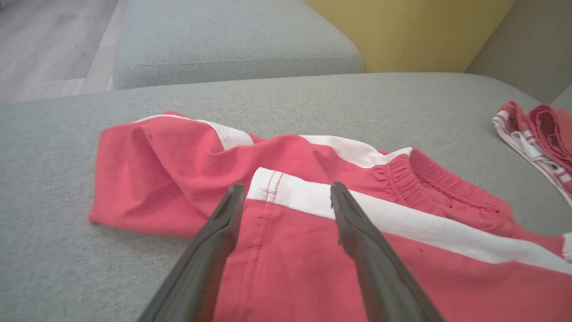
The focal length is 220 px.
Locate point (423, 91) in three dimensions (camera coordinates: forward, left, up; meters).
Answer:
(0.337, -0.215, 0.124)

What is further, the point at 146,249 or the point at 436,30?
the point at 436,30

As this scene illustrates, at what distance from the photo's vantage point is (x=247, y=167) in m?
0.147

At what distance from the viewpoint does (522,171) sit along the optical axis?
0.774ft

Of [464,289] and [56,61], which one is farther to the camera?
[56,61]

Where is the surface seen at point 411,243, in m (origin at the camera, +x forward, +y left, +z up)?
(0.130, -0.075, -0.043)

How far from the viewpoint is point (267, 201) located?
0.439 ft

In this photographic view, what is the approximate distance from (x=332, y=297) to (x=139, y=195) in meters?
0.128

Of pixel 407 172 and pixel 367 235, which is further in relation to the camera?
pixel 407 172

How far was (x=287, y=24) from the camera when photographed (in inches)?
19.76

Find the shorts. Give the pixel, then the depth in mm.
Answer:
[290, 250], 122 mm

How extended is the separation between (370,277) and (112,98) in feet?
1.012

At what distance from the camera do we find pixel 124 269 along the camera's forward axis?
5.08 inches

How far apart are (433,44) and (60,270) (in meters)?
0.699

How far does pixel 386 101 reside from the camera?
29.2cm

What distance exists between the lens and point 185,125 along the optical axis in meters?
0.147

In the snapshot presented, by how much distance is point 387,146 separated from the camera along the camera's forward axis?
0.746 feet

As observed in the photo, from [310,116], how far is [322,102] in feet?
0.130
